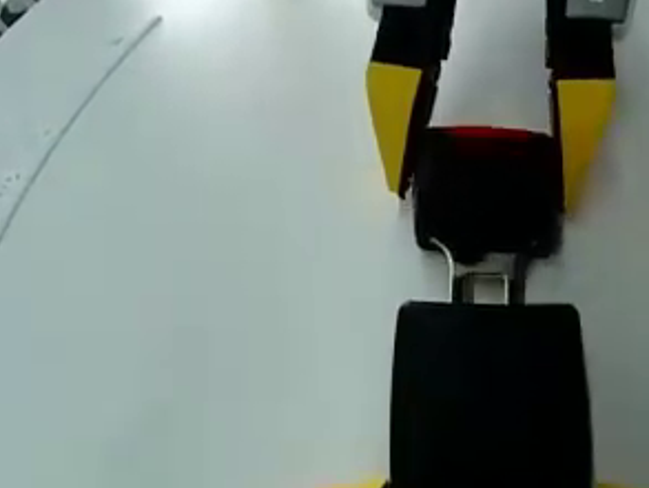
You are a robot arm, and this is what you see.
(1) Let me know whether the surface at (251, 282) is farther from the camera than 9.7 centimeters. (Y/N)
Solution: Y.
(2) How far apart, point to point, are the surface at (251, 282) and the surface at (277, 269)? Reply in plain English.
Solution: The actual distance between the surface at (251, 282) and the surface at (277, 269) is close to 1 centimeter.
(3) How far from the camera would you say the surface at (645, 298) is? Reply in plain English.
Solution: Looking through the camera, the surface at (645, 298) is about 13 centimeters away.
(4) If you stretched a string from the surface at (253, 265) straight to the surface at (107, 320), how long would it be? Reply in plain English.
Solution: From the surface at (253, 265) to the surface at (107, 320) it is 7 centimeters.
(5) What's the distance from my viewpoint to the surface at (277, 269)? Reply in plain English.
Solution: From where the picture was taken, the surface at (277, 269) is about 18 centimeters away.
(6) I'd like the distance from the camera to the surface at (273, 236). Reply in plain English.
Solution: In camera coordinates, the surface at (273, 236) has a depth of 19 centimeters.
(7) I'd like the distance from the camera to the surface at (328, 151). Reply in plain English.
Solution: The estimated depth of the surface at (328, 151) from the camera is 21 centimeters.
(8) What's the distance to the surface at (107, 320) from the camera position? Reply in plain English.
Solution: The camera sees the surface at (107, 320) at a depth of 19 centimeters.
